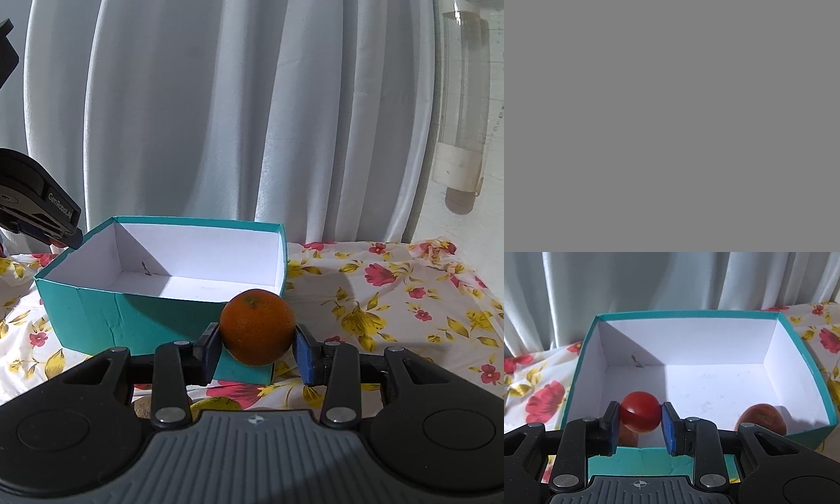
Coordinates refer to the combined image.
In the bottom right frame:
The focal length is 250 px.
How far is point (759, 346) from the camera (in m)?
0.380
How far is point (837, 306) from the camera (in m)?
0.503
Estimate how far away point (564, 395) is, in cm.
38.2
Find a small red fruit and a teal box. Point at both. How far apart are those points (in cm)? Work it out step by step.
Small red fruit: at (640, 411), depth ≈ 13.7 cm
Teal box: at (801, 345), depth ≈ 28.0 cm
Difference across the image ≈ 21.9 cm
Depth difference = 28.0 - 13.7 = 14.3 cm
Distance = √(difference across the image² + depth difference²) = √(21.9² + 14.3²) = 26.2 cm
